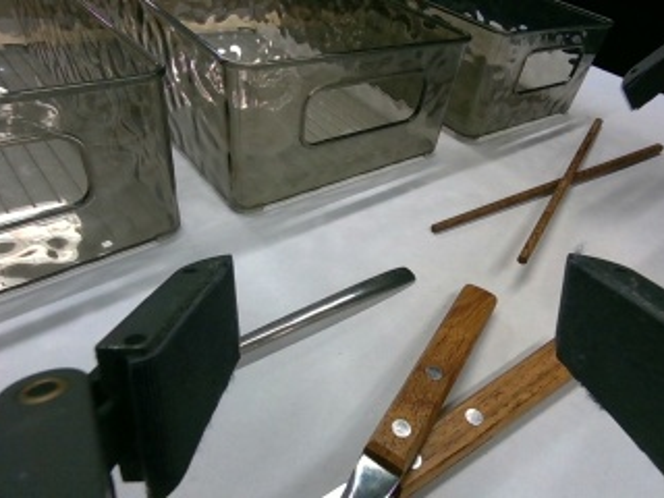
closer one (the metal-handled spoon at column 328, row 308, the chopsticks at column 559, row 189) = the metal-handled spoon
point column 542, row 418 vs point column 640, row 247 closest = point column 542, row 418
distance from camera to point column 357, row 391 = 16.4 cm
foreground pick, point column 393, row 42 vs point column 582, row 131 = point column 393, row 42
point column 73, row 241 distance from lens = 18.3 cm
point column 368, row 314 distance from viewpoint = 19.3 cm
